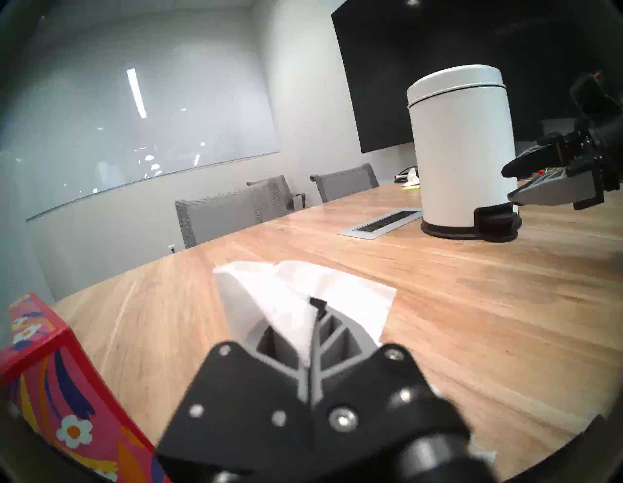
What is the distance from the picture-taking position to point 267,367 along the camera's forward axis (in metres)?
0.070

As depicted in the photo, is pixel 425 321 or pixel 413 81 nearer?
pixel 425 321

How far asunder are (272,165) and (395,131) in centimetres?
172.9

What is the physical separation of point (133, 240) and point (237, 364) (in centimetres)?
265.7

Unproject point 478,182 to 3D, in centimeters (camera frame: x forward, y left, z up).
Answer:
(33.2, -25.6, 8.6)

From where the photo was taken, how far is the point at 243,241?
72.0 cm

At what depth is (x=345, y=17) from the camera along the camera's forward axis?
1227 mm

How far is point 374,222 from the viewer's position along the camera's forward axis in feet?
1.935

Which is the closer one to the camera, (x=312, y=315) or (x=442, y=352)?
(x=312, y=315)

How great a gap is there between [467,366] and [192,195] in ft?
8.574

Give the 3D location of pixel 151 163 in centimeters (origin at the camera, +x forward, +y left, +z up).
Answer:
(211.6, 153.7, 73.8)

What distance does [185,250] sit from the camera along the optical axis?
0.781 meters

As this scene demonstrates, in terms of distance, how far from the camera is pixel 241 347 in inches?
3.06

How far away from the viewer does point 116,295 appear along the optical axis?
0.491 m

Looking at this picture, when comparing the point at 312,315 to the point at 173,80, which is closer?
the point at 312,315

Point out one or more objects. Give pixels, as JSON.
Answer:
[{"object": "white tissue", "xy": [303, 296]}]

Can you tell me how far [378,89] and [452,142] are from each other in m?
1.188

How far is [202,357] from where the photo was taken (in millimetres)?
233
